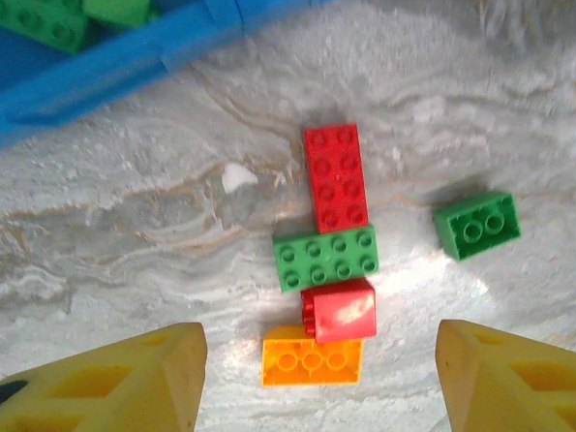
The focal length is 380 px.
How far left or right should I steer the arm to line up with the small red lego near x=339, y=311? (Unit: mm)
Answer: The side-to-side move that centers the gripper on the small red lego near x=339, y=311 is 12 millimetres to the right.
How far left or right should I steer the arm to line up with the small green lego near x=475, y=224? (Unit: mm)
Answer: The side-to-side move that centers the gripper on the small green lego near x=475, y=224 is 101 millimetres to the right.
How far left or right should I steer the arm to line up with the orange lego near x=312, y=361? (Unit: mm)
Answer: The side-to-side move that centers the gripper on the orange lego near x=312, y=361 is 4 millimetres to the left.
How far left or right should I steer the arm to line up with the long red lego near x=332, y=175? (Unit: mm)
Answer: The side-to-side move that centers the gripper on the long red lego near x=332, y=175 is 8 millimetres to the right.
What is the remaining forward travel for the fingers to reach the orange lego near x=312, y=361? (Unit: mm)
Answer: Counting only the direction the gripper points, the orange lego near x=312, y=361 is ahead of the jaw tips by 106 millimetres.
